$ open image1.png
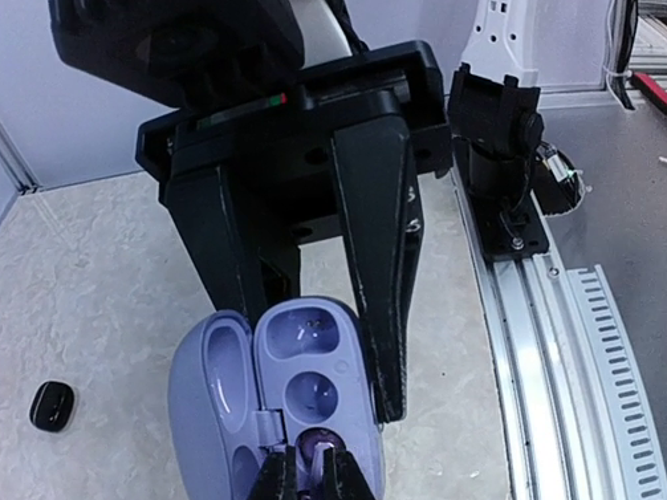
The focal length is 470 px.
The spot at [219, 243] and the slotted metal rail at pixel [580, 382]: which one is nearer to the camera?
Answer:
the spot at [219, 243]
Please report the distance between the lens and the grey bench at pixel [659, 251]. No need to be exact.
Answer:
41 cm
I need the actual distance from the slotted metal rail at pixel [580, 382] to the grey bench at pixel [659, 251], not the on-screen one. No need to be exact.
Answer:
18 cm
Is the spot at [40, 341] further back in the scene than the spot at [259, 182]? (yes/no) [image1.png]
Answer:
yes
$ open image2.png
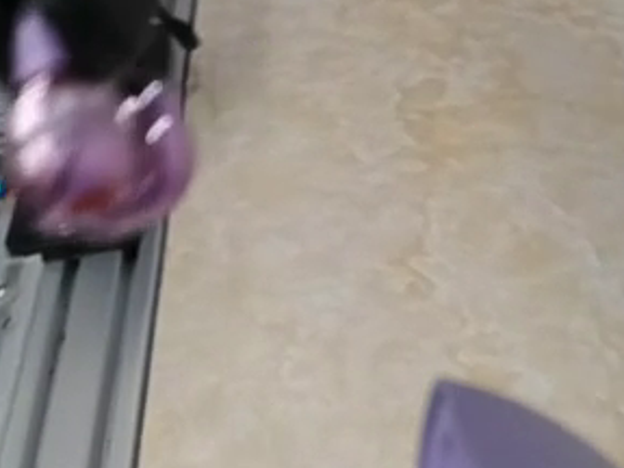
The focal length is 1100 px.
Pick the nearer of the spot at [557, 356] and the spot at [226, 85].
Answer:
the spot at [557, 356]
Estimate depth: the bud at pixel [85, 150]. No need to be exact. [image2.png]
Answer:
10 cm
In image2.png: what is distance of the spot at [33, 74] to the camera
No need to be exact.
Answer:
10 cm
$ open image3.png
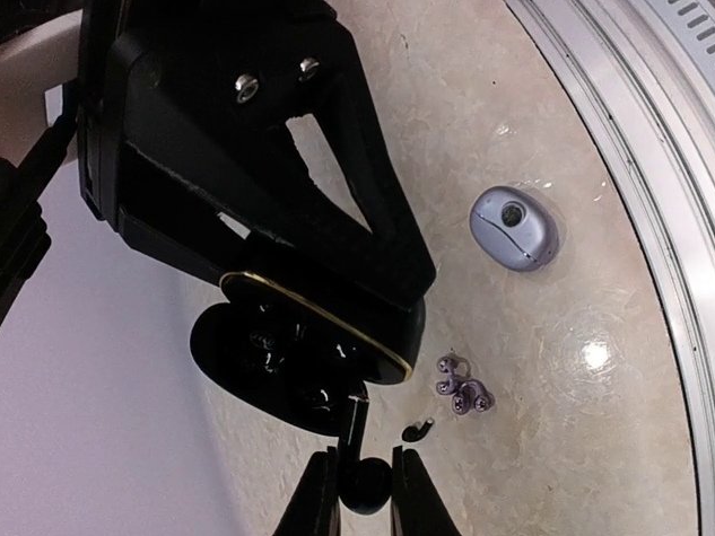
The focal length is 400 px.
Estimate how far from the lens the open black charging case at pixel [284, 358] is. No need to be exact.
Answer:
10 cm
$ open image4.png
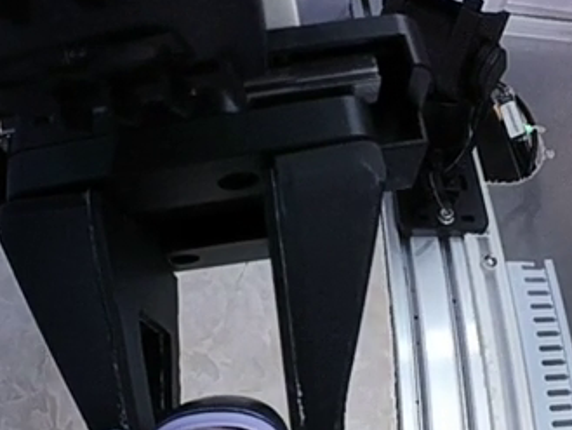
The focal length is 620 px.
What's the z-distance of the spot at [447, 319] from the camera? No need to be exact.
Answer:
40 cm
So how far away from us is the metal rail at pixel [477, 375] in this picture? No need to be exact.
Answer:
38 cm
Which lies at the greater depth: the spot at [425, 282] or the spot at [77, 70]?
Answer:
the spot at [425, 282]
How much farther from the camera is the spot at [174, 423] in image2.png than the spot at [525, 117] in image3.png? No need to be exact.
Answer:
19 cm
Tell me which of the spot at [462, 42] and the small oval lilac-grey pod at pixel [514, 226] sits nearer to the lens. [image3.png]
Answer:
the small oval lilac-grey pod at pixel [514, 226]
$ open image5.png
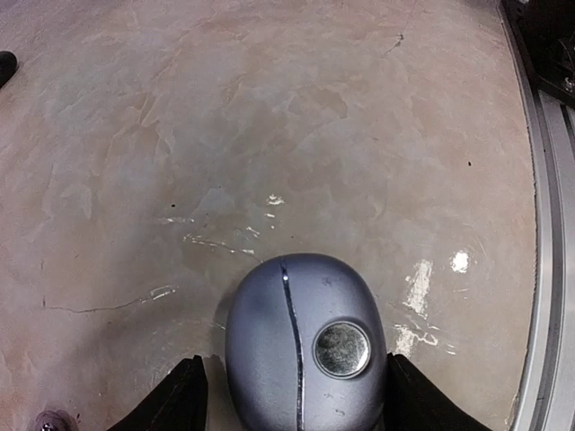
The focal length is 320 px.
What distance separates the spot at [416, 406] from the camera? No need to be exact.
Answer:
7 cm
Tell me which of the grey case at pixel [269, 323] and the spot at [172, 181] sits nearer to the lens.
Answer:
the grey case at pixel [269, 323]
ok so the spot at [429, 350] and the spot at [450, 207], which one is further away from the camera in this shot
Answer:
the spot at [450, 207]
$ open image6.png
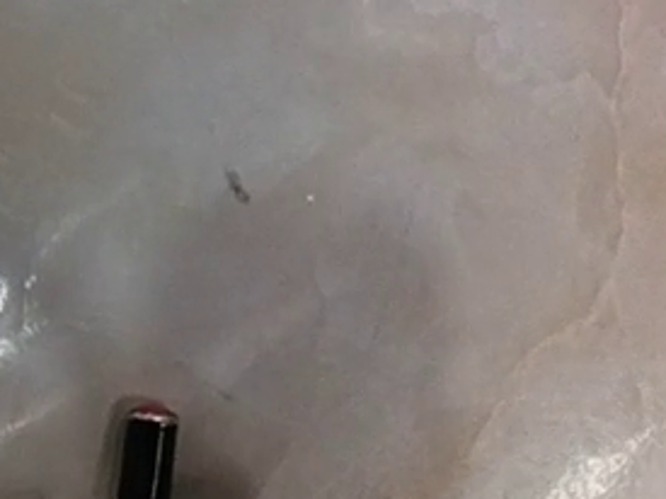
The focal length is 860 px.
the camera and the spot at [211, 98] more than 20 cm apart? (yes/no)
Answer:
no
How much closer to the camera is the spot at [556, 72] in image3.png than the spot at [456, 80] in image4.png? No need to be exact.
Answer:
17 cm
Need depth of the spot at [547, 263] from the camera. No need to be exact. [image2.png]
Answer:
47 cm
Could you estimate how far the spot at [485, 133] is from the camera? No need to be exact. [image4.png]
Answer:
51 cm
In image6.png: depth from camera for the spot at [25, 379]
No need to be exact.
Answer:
10 cm
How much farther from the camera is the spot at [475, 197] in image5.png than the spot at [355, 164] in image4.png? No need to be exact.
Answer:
3 cm
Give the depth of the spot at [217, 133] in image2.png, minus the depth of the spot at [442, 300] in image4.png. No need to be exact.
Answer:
18 cm
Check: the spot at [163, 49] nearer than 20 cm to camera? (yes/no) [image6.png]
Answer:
yes
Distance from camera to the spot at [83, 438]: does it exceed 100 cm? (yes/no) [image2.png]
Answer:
no
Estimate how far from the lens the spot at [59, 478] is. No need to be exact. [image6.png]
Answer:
10 cm
